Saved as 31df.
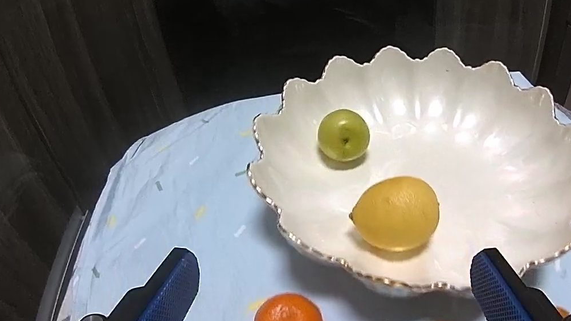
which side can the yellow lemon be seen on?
right
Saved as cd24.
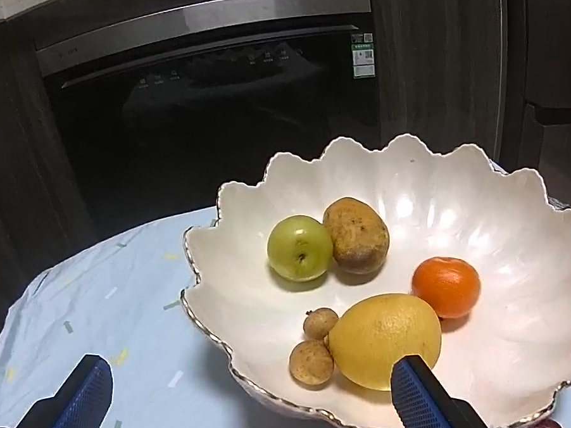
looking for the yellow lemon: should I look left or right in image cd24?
right
